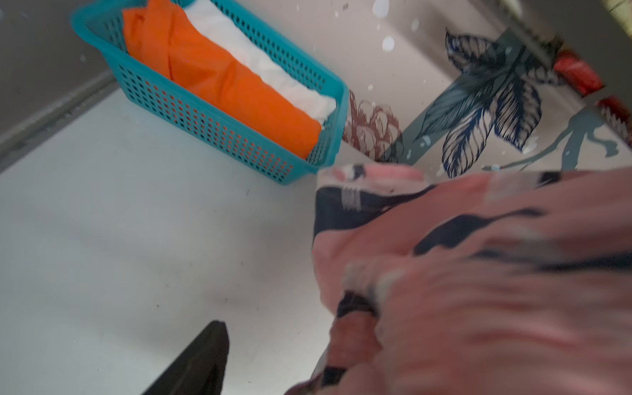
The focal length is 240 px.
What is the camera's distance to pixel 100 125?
1.058 feet

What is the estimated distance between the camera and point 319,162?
1.193ft

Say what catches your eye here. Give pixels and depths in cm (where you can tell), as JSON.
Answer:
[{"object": "white counter", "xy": [106, 227], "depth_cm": 27.4}, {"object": "white shorts", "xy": [256, 66]}, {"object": "blurred pink shorts", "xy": [490, 283]}, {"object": "orange shorts", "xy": [235, 89], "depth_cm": 36.2}, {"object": "teal basket", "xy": [205, 121], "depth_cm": 33.2}]

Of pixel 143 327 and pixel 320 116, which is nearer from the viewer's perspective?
pixel 143 327

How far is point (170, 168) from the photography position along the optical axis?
342 millimetres

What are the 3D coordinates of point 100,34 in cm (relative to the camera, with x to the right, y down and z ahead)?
(-26.5, -18.8, 28.7)

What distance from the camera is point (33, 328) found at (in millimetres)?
215

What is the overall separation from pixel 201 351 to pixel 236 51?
45.6 centimetres

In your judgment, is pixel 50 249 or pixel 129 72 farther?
pixel 129 72

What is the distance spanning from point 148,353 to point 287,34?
0.521m

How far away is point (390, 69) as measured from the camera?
480 millimetres

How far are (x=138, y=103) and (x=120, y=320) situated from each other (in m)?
0.283

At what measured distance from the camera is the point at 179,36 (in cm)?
34.3

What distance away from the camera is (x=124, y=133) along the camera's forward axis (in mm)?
333

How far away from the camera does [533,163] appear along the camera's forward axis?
565 millimetres

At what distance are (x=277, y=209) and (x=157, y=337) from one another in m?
0.217

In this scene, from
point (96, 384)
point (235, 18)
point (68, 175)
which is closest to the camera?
point (96, 384)

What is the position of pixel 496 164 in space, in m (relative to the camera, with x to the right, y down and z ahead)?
(0.441, -0.074, 0.583)
